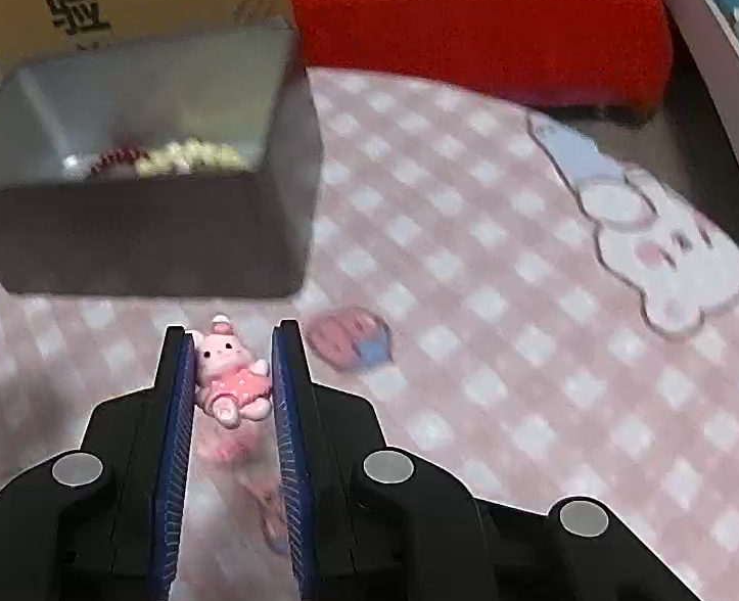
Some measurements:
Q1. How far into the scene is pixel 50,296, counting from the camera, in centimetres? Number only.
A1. 25.5

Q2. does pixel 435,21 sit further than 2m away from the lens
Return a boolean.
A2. False

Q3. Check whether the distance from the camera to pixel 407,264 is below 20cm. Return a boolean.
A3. False

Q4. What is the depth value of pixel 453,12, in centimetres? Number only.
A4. 112.9

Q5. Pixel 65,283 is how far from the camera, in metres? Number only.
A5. 0.246

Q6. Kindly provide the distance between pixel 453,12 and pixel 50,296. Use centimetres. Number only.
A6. 107.8

